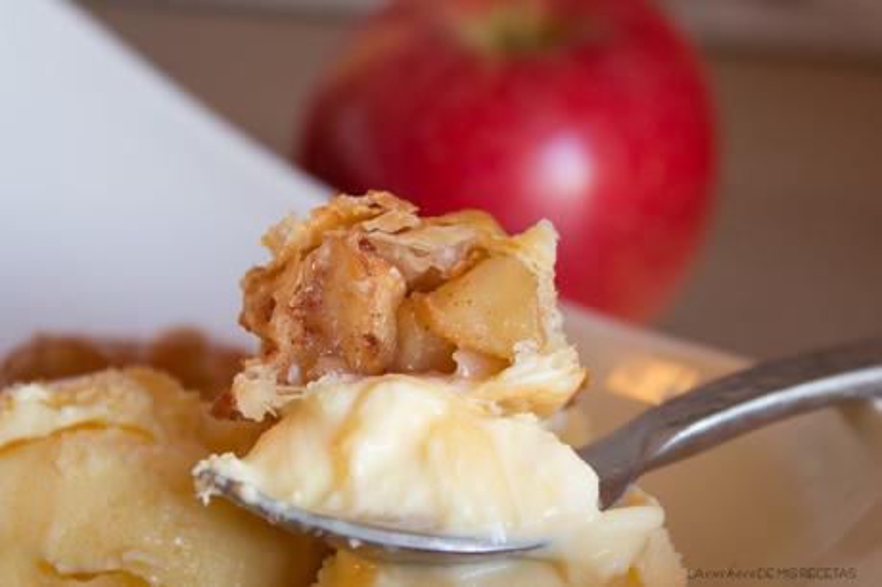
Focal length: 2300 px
What's the z-distance of the diced apple chunk at (486, 307) from the camera?
Answer: Along the camera's viewing axis, the diced apple chunk at (486, 307) is 252 millimetres out.
Camera distance of the golden pastry crust at (399, 304)?
Answer: The golden pastry crust at (399, 304) lies at roughly 255 millimetres from the camera.
Does pixel (470, 409) or pixel (865, 419) sit farther from the camera?
Answer: As for pixel (470, 409) and pixel (865, 419), the farther away is pixel (865, 419).
Compute the depth of pixel (357, 386) in camera coordinates.
Answer: The range from the camera to pixel (357, 386) is 247 millimetres.
How much distance separates the camera from pixel (545, 476)?
Answer: The distance between the lens and pixel (545, 476) is 248 millimetres.
